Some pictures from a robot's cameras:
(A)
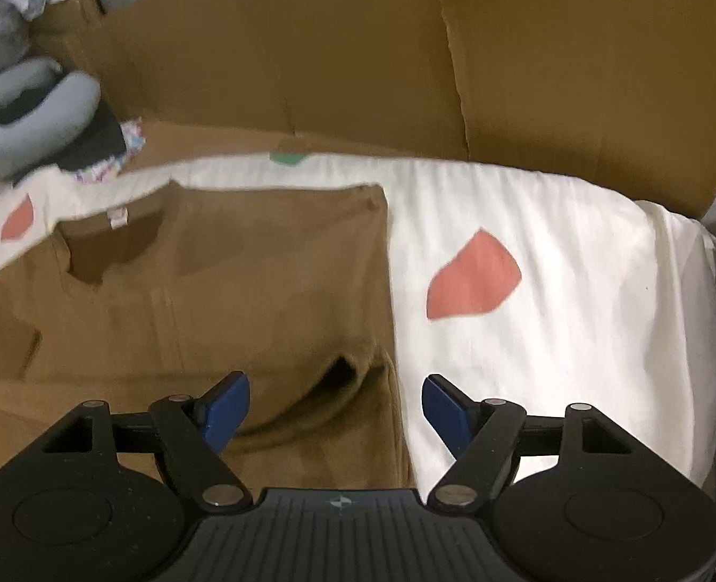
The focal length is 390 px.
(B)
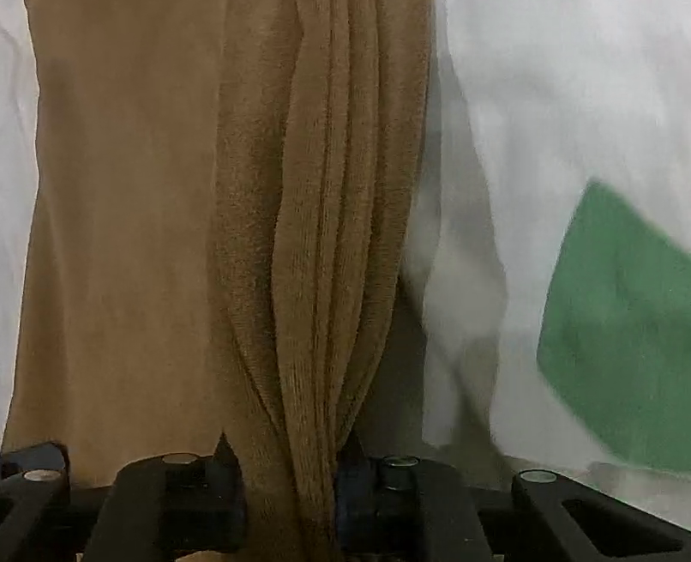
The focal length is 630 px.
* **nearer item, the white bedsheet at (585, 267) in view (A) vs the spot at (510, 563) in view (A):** the spot at (510, 563) in view (A)
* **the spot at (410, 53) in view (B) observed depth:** 0.16 metres
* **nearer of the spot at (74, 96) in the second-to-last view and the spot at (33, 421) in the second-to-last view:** the spot at (33, 421) in the second-to-last view
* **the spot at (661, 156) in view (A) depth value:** 0.22 metres
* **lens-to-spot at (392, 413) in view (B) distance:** 0.18 metres
